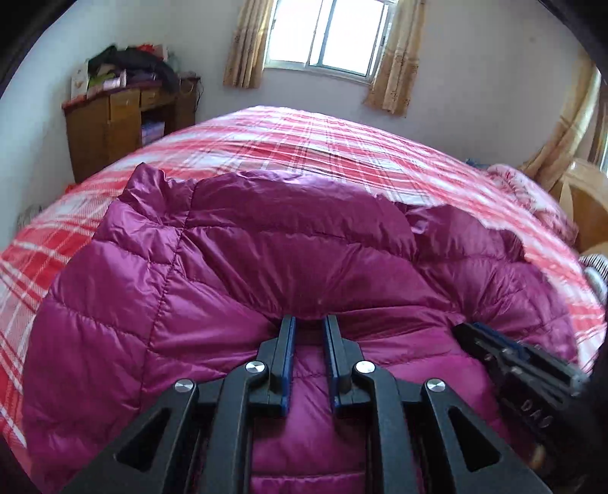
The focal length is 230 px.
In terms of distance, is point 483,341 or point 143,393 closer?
point 143,393

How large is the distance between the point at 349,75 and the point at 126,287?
215.8 cm

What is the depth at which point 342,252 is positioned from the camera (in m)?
0.132

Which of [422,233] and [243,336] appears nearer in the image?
[243,336]

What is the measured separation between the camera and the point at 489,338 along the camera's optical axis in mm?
110

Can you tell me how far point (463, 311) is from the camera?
143 millimetres

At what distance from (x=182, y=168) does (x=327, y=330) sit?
305 millimetres

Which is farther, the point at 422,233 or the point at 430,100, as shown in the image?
the point at 430,100

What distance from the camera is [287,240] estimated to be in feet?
0.427

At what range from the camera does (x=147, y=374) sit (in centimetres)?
8.2

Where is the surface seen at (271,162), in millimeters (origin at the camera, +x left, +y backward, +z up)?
(55, -341, 154)

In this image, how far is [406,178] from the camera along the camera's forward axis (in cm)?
43.2

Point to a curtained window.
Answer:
(328,36)

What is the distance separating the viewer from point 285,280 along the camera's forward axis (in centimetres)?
12.6

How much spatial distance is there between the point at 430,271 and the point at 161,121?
2140mm

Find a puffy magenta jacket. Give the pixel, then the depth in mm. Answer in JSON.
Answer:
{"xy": [236, 243], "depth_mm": 131}

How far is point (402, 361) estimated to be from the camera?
0.107 metres

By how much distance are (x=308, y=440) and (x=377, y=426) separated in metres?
0.038

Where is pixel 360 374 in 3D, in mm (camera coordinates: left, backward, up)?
(-19, -74, -40)
